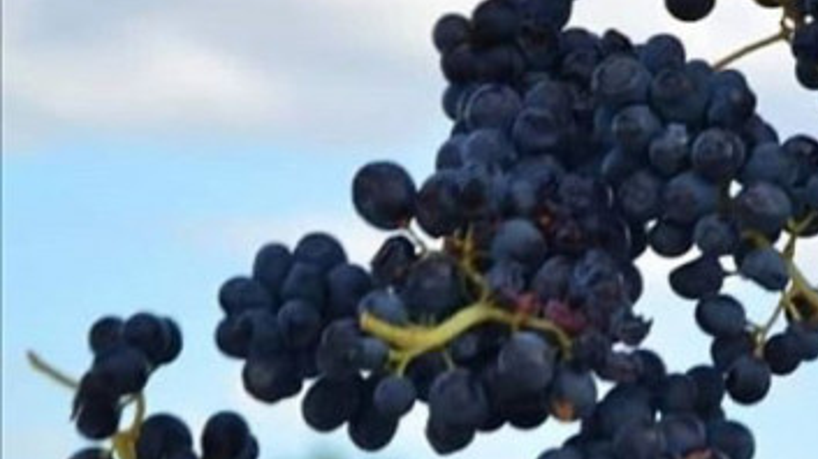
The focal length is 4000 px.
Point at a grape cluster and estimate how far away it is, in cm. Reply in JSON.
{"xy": [538, 237], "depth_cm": 89.9}
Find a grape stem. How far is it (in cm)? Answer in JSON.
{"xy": [453, 328], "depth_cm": 88.6}
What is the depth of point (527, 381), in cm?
87.3
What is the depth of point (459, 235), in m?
0.91
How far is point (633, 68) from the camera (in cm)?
94.6
